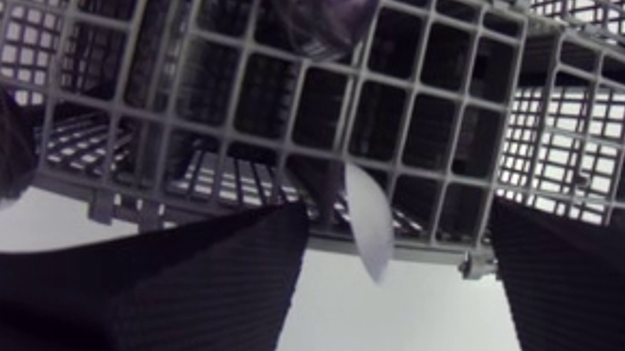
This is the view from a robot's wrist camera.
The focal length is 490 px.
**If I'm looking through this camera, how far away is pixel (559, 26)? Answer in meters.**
0.123

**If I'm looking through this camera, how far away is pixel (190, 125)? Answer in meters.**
0.113

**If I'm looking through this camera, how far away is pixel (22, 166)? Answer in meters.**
0.101

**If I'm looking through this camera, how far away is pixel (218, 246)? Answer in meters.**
0.070

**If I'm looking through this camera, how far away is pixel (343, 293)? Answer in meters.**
0.257

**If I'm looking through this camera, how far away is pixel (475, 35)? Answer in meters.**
0.118

